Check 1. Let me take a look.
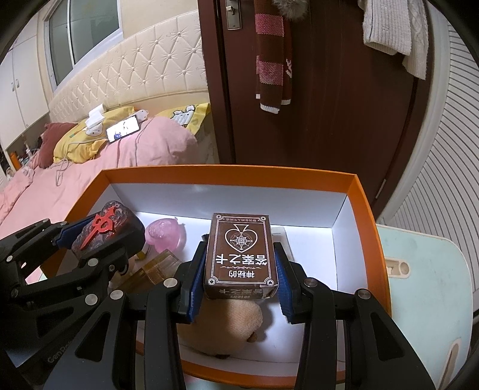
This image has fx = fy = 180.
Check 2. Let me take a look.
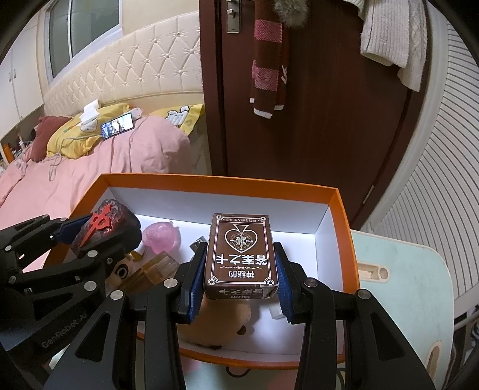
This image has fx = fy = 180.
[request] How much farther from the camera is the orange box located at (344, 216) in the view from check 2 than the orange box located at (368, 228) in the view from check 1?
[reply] 2.7 cm.
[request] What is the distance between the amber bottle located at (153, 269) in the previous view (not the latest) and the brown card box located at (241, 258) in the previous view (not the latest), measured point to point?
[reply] Approximately 8.0 cm.
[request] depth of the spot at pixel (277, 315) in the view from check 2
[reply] Approximately 12.5 cm.
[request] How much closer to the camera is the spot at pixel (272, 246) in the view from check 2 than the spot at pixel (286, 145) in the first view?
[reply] 55.3 cm.
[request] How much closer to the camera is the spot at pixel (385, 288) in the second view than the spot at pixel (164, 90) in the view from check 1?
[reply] 49.4 cm.
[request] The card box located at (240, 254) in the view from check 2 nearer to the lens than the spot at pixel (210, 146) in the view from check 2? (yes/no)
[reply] Yes.
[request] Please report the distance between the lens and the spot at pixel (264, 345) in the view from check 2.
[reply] Approximately 11.2 cm.
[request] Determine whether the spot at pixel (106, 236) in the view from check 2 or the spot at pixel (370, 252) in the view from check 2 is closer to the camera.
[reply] The spot at pixel (106, 236) in the view from check 2.
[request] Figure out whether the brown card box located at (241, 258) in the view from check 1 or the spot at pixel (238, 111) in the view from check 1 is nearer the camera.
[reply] The brown card box located at (241, 258) in the view from check 1.
